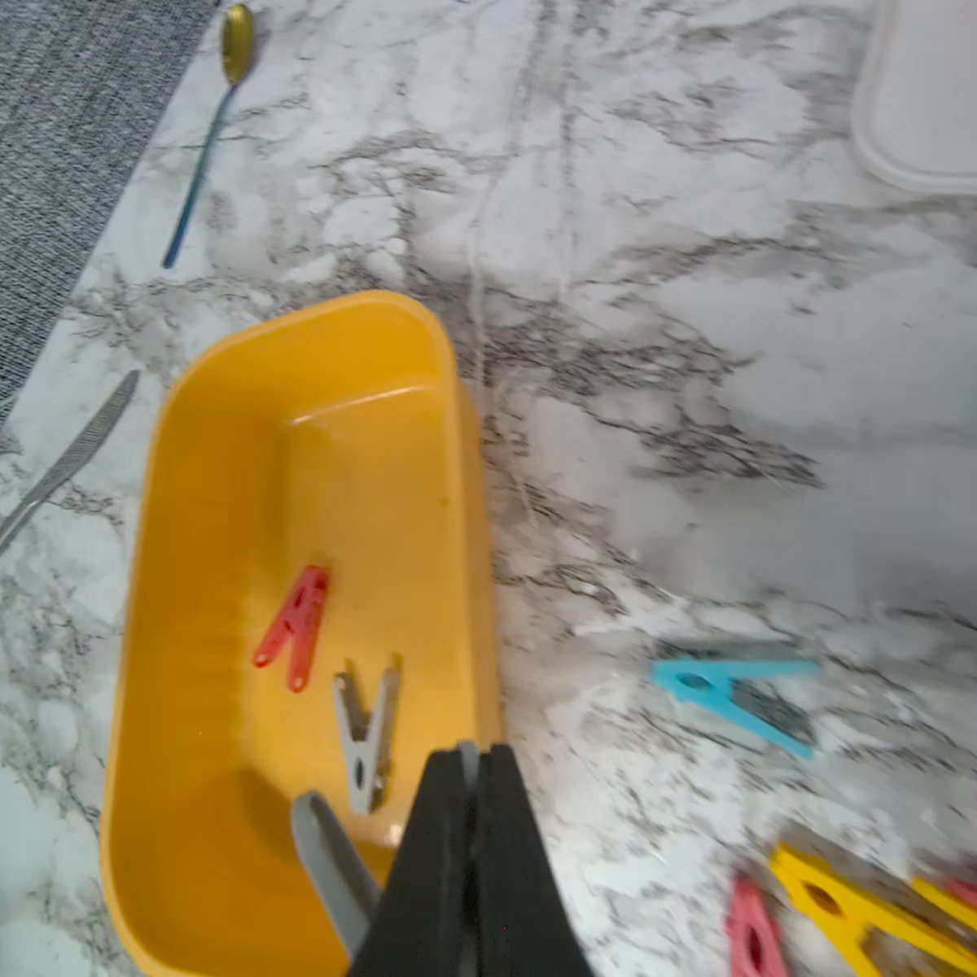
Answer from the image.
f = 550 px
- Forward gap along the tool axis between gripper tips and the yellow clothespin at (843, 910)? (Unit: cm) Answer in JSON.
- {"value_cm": 3.5}
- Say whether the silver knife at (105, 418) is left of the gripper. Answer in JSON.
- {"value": true}
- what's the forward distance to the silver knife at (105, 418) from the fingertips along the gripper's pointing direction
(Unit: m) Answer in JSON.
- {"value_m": 0.305}
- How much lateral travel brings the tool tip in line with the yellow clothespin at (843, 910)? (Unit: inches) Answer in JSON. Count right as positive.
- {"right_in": 4.6}
